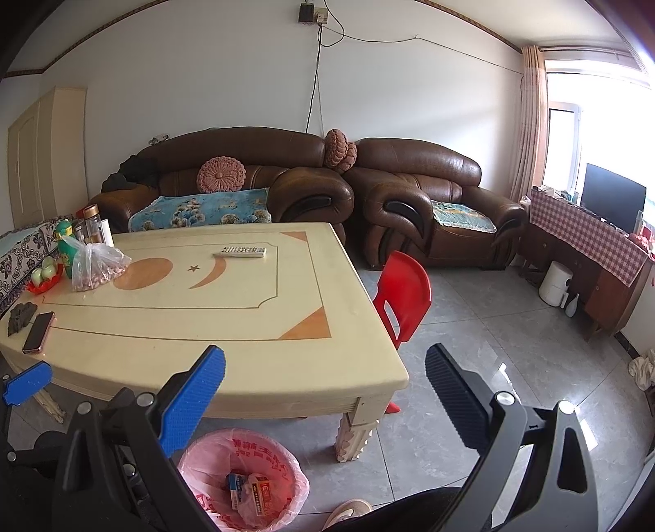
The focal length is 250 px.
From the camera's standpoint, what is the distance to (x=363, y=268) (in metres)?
1.693

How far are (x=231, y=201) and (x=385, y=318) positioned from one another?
115.4 cm

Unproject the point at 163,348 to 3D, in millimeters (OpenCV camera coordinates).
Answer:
(-308, 138, 397)

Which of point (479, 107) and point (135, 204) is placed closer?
point (135, 204)

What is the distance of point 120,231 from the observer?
1261 millimetres

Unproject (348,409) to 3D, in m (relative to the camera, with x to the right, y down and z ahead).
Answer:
(0.046, 0.252, 0.429)

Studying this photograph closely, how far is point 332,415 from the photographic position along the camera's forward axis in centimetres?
77.8

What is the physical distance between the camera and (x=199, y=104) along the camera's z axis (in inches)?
63.86

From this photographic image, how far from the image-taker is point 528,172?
196.8cm

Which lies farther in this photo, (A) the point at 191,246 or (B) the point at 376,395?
(A) the point at 191,246

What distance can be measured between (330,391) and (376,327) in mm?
182

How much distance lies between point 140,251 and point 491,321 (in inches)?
70.96

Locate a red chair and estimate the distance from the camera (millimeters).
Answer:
(403, 297), 718 millimeters

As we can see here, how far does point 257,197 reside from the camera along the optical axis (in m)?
1.507

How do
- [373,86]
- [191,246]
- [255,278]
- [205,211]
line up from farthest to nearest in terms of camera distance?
[373,86], [205,211], [191,246], [255,278]

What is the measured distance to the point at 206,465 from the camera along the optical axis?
0.416 metres

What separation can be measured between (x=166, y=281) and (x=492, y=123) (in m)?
3.223

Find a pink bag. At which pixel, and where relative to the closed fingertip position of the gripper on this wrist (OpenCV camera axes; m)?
[283, 467], offset (-0.093, 0.390, 0.308)

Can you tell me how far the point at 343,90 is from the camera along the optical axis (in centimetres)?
176.6

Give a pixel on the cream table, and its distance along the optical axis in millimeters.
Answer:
(246, 368), 388 millimeters
